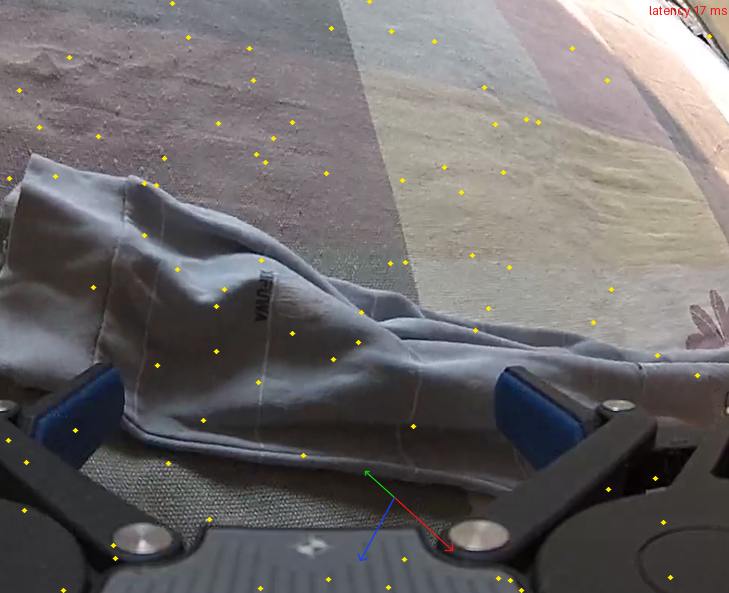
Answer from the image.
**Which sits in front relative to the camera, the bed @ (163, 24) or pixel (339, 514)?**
pixel (339, 514)

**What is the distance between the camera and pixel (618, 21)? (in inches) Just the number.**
24.2

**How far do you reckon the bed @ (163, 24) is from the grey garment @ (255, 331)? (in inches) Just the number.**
6.9

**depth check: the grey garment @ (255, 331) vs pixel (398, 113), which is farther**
pixel (398, 113)

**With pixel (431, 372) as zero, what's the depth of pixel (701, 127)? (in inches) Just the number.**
14.0

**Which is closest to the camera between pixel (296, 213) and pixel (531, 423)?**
pixel (531, 423)

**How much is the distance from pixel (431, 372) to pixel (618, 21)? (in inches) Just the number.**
25.1

